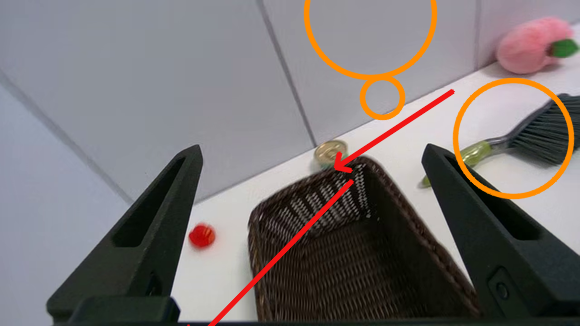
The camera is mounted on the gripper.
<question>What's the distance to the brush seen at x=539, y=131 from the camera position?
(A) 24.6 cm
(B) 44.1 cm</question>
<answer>B</answer>
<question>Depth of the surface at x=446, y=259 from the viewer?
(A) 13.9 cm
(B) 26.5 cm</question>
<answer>B</answer>
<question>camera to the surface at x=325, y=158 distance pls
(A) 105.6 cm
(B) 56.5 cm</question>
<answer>B</answer>
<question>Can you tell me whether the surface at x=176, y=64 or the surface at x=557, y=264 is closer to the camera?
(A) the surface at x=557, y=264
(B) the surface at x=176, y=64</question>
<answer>A</answer>
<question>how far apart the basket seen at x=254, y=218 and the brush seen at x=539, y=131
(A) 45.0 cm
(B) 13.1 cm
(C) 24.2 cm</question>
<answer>A</answer>
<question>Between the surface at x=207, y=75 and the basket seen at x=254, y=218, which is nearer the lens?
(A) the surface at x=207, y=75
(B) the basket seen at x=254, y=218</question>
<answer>B</answer>
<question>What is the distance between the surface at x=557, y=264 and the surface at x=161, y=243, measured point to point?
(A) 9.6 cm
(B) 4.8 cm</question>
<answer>A</answer>
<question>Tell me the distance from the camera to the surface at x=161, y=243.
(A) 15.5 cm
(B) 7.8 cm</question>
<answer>B</answer>
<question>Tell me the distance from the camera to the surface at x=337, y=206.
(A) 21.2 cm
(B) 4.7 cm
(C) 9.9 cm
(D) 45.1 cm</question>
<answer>D</answer>
